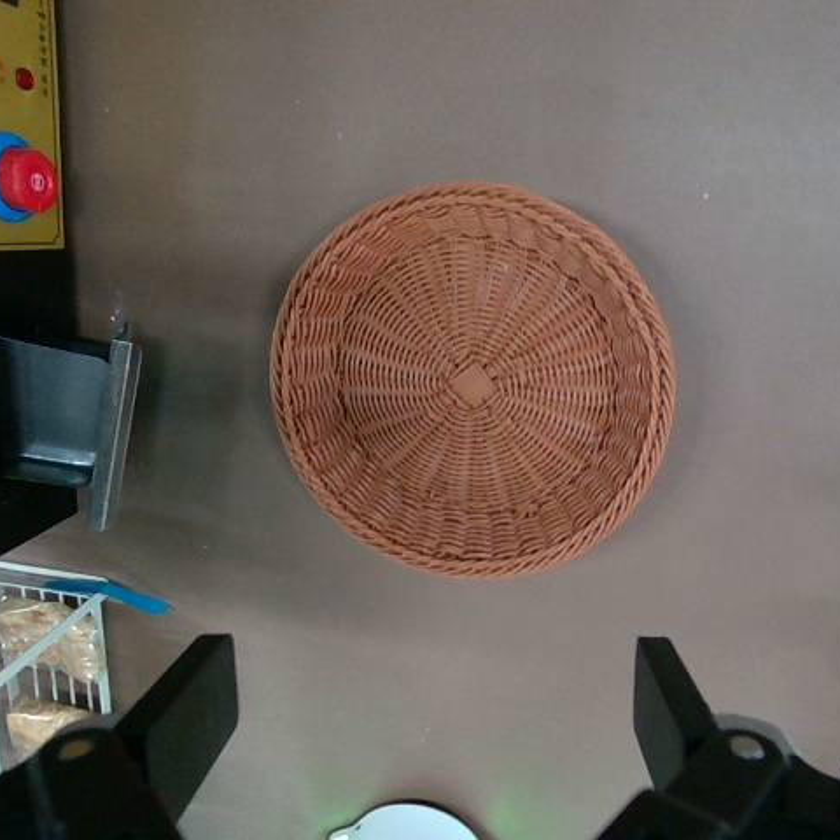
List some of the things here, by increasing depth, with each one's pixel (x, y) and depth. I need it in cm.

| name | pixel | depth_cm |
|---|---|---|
| round wicker basket | [469, 378] | 52.2 |
| packaged bread | [32, 723] | 67.8 |

